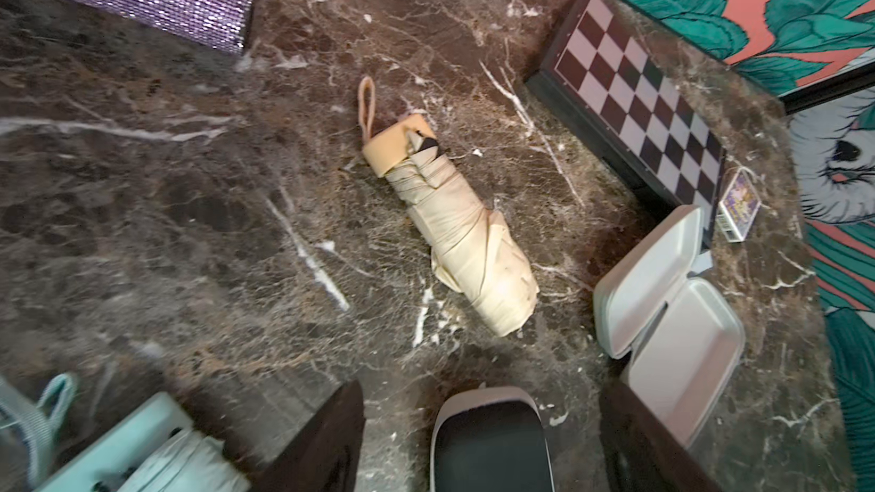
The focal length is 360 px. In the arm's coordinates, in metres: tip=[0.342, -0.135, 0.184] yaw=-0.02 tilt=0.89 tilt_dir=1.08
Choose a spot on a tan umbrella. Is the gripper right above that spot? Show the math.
Tan umbrella: at (455, 226)
Where the gripper would land: (352, 347)
Error right in the image ≈ 0.053 m
Error up in the image ≈ 0.072 m
Image right, in the arm's axes = (cos(yaw), sin(yaw)) = (cos(-0.02), sin(-0.02)) = (1.000, -0.020)
Image up, in the arm's axes = (-sin(yaw), cos(yaw)) = (0.020, 1.000)
Move = error right × image right + error up × image up = 0.053 × (1.000, -0.020) + 0.072 × (0.020, 1.000) = (0.054, 0.071) m
Goal = tip + move = (0.342, -0.135) + (0.054, 0.071) = (0.396, -0.064) m
Distance to move = √(0.054² + 0.071²) = 0.089 m
Lined up (within 0.02 m)? 0.089 ≥ 0.02, so no
